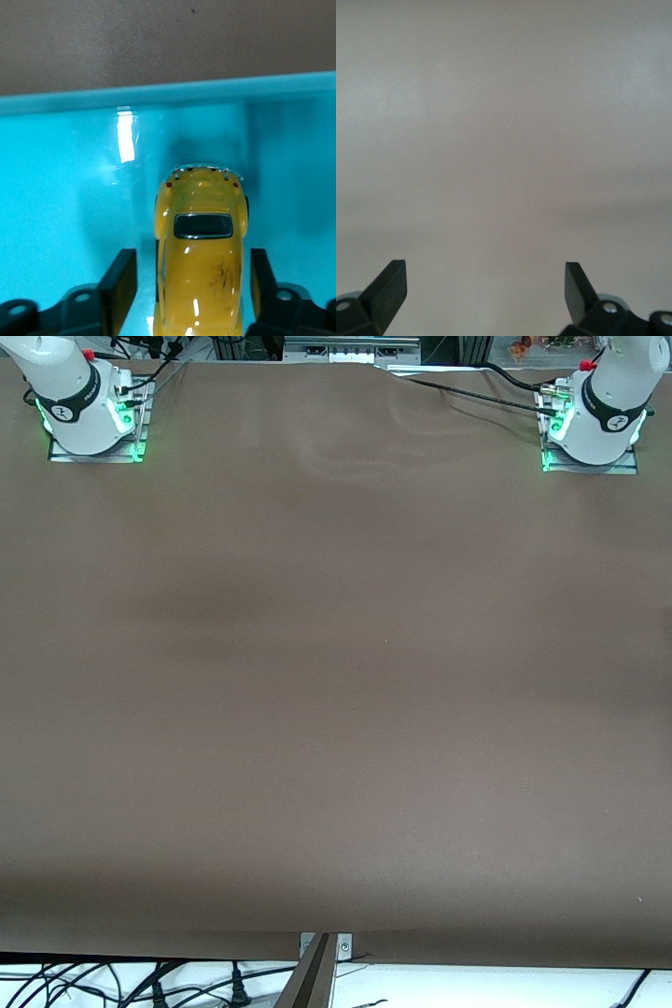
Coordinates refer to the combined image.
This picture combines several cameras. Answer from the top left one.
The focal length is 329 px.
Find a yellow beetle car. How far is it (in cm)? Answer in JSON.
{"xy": [199, 259], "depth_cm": 13.9}
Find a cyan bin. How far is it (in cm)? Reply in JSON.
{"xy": [34, 188], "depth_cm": 17.1}
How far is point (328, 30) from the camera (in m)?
0.170
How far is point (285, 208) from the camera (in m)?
0.184
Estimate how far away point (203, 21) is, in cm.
16.5
